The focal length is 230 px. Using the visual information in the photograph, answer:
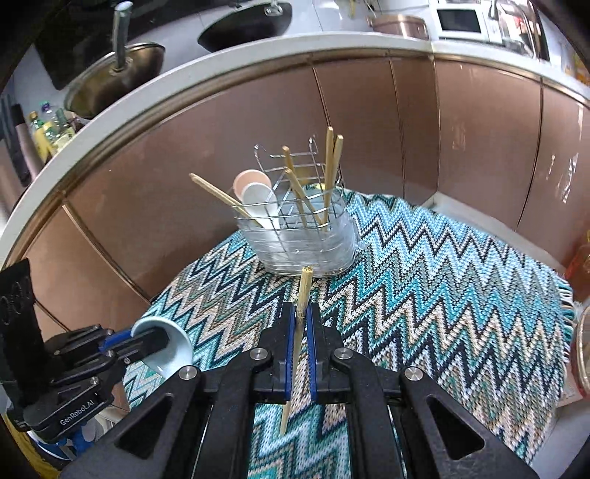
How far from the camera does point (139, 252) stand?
1.220 feet

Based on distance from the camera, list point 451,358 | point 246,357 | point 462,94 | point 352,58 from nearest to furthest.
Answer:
1. point 246,357
2. point 451,358
3. point 352,58
4. point 462,94

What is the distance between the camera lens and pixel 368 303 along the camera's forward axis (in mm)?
263

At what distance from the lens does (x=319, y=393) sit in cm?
6.3

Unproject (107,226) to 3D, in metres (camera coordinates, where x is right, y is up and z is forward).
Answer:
(-0.357, 0.046, 0.307)

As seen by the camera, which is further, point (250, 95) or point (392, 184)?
point (392, 184)

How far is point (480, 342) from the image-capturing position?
0.580 ft

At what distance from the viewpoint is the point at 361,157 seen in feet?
1.888

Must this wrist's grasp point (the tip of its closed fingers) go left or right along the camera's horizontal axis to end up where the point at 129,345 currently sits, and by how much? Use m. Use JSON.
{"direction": "left", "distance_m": 0.117}

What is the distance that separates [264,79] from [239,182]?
0.812 ft

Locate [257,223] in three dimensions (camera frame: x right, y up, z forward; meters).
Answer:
(-0.049, 0.032, 0.261)

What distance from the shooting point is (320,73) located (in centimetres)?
38.7

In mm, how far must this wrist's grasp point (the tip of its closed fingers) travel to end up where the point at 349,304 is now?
155

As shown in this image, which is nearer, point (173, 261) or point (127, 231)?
point (127, 231)

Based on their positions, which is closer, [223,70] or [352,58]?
[223,70]

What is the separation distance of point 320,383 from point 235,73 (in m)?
0.452

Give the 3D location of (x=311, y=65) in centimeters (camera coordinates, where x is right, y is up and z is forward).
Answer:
(2.4, 39.7, 36.4)

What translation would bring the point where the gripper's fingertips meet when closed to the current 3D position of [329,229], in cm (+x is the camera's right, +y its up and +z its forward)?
(3.1, 6.0, 11.9)

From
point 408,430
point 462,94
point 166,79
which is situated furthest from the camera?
point 462,94

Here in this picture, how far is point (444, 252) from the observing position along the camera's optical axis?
0.910 feet

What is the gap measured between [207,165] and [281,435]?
1.403ft

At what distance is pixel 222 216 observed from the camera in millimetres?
447

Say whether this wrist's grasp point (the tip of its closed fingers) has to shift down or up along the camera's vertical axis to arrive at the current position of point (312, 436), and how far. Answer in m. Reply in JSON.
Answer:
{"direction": "down", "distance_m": 0.145}

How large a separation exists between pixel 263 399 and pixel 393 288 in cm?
24.0

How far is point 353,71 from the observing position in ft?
1.375

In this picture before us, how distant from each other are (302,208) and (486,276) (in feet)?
0.855

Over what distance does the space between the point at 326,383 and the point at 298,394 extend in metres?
0.176
